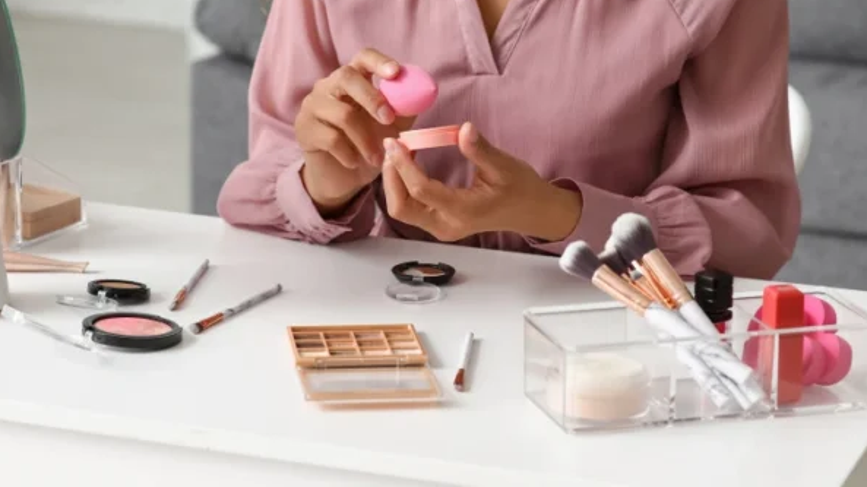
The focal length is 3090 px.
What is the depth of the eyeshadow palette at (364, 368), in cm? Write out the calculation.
Opposite edges: (295, 366), (428, 363)
Physical size parallel to the image plane ≈ 9.4 cm
Apparent size = √((428 - 295)² + (366 - 363)²) = 133 px
Depth = focal length · physical size / apparent size = 3090 · 9.4 / 133 = 218.4 cm
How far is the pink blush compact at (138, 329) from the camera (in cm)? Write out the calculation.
Opposite edges: (82, 326), (182, 335)
Physical size parallel to the image plane ≈ 7.3 cm
Apparent size = √((182 - 82)² + (335 - 326)²) = 100 px
Depth = focal length · physical size / apparent size = 3090 · 7.3 / 100 = 225.6 cm
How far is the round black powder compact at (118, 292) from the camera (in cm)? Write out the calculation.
Opposite edges: (86, 288), (150, 294)
Physical size parallel to the image plane ≈ 4.8 cm
Apparent size = √((150 - 86)² + (294 - 288)²) = 64 px
Depth = focal length · physical size / apparent size = 3090 · 4.8 / 64 = 231.8 cm
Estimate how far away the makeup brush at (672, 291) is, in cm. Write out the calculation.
Opposite edges: (611, 227), (764, 392)
Physical size parallel to the image plane ≈ 15.7 cm
Apparent size = √((764 - 611)² + (392 - 227)²) = 225 px
Depth = focal length · physical size / apparent size = 3090 · 15.7 / 225 = 215.6 cm
